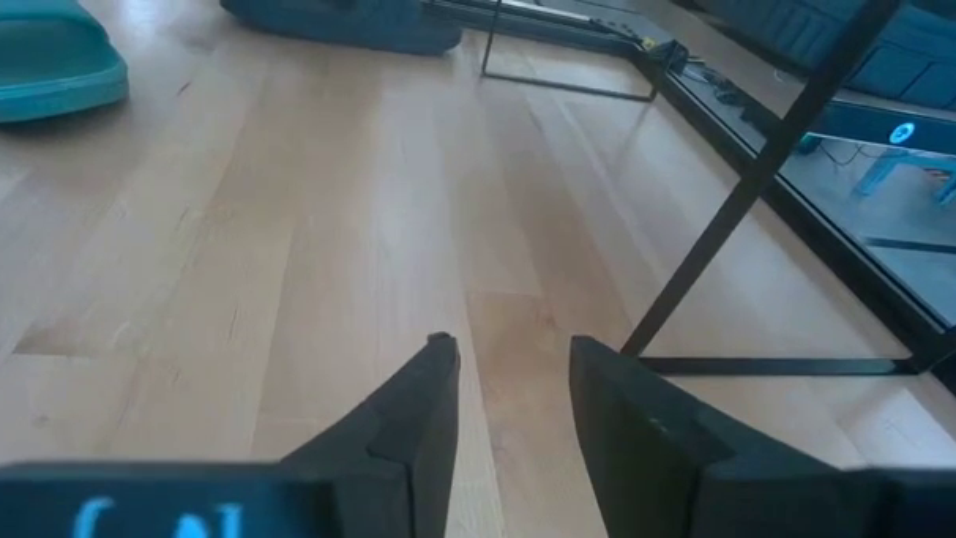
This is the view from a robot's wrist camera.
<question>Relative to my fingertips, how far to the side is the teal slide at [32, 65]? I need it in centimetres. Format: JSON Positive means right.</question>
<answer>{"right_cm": -26.7}</answer>
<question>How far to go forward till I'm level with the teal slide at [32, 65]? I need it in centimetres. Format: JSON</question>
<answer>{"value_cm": 23.1}</answer>
